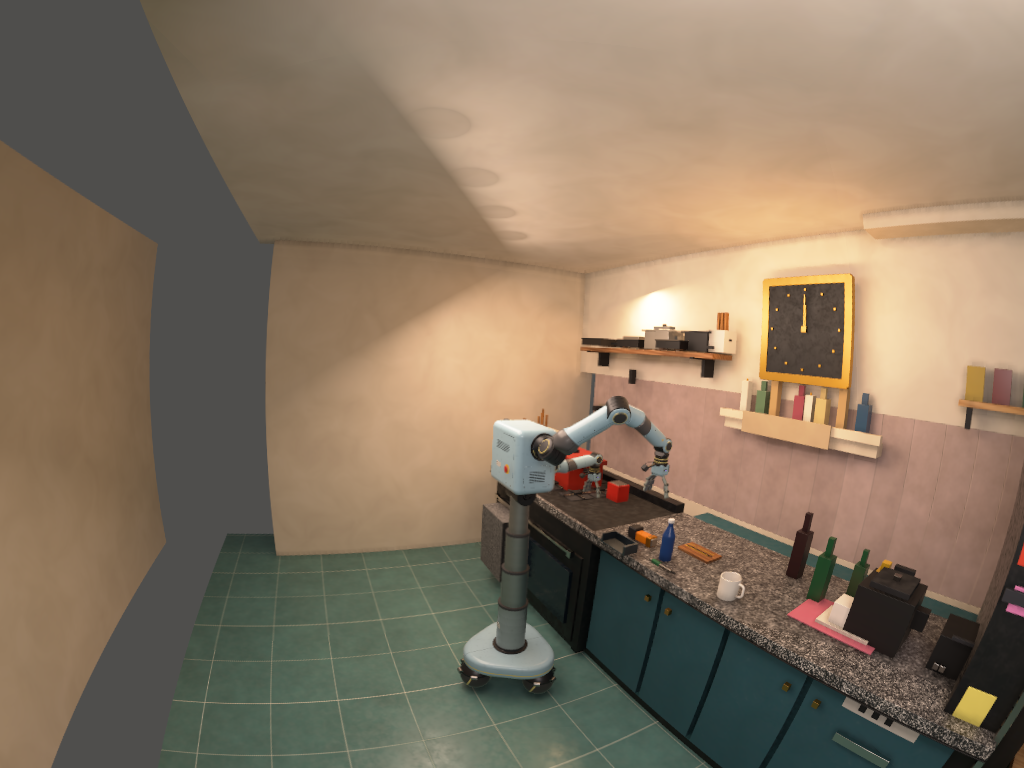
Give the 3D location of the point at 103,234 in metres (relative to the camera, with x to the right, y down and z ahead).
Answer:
(-2.617, -0.958, 1.824)

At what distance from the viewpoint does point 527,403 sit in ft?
13.72

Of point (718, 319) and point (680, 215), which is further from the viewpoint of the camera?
point (718, 319)

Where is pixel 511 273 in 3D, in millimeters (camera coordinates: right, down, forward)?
(-5, -1024, 3982)

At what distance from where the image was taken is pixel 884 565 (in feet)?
3.89

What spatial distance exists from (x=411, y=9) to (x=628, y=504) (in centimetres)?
285.5

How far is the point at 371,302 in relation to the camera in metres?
3.48

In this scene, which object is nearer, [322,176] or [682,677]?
[682,677]

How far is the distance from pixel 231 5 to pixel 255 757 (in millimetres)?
2758

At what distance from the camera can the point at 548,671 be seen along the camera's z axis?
6.594 ft

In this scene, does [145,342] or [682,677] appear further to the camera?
[145,342]

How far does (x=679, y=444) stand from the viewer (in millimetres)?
3137

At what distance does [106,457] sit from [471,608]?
9.333ft

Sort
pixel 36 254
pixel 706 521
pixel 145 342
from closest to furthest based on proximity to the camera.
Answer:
pixel 36 254 < pixel 706 521 < pixel 145 342

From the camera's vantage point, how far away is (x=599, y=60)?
95.3 centimetres

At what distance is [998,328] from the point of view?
3.607 feet

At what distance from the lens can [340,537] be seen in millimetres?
3529

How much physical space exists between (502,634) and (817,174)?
2.66 meters

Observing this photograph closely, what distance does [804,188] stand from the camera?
1.51 m

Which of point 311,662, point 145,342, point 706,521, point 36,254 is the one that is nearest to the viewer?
point 36,254

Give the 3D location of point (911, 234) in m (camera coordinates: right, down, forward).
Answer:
(1.981, -0.741, 1.443)

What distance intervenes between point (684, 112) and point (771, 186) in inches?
28.79

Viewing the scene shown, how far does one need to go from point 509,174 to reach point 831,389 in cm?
207.3
